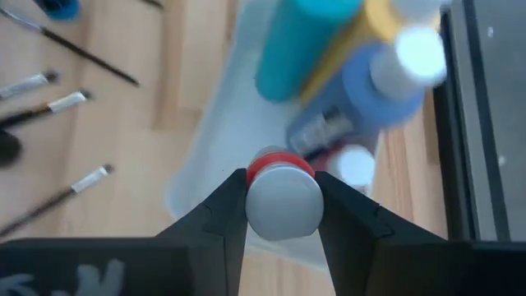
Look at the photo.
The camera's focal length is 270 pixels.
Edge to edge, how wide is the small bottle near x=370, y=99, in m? 0.042
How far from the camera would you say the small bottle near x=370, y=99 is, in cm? 14.2
